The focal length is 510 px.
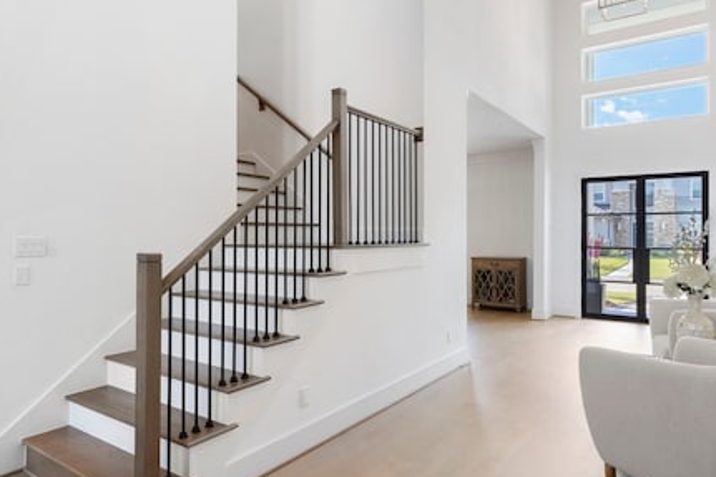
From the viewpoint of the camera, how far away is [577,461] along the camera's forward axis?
298 centimetres

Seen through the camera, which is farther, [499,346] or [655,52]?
[655,52]

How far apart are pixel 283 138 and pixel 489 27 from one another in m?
2.86

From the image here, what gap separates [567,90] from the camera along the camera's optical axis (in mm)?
8533

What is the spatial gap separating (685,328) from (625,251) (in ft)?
17.4

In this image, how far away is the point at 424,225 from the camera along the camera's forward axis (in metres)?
4.67

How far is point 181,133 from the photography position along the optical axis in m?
3.76

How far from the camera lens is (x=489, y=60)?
611 centimetres

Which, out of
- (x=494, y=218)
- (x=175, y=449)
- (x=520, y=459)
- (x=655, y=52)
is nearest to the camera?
(x=175, y=449)

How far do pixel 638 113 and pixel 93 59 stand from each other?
775 cm

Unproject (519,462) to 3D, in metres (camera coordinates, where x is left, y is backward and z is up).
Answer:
(-0.97, -2.98, -1.34)

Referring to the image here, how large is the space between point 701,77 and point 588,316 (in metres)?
3.94

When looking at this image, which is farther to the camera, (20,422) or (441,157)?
(441,157)

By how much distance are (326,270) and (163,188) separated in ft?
4.27

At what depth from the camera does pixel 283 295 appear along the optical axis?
137 inches

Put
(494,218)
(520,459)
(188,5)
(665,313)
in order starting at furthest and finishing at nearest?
(494,218), (665,313), (188,5), (520,459)

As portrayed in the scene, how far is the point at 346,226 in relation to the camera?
380cm

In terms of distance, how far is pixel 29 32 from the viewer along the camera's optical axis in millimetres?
2989

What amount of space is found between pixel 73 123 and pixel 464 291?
3.79 meters

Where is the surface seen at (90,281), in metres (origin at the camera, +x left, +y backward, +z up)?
(1.70, -3.25, -0.28)

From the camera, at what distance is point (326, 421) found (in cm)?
336

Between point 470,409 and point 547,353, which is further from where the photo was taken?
point 547,353

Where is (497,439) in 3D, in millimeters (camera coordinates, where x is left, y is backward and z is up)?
(-934, -3337, -1344)
